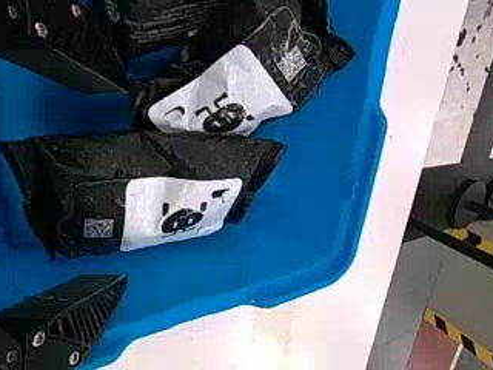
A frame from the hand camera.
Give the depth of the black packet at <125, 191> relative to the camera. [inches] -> About 6.6 in.
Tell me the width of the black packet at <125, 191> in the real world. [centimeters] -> About 6.4 cm.
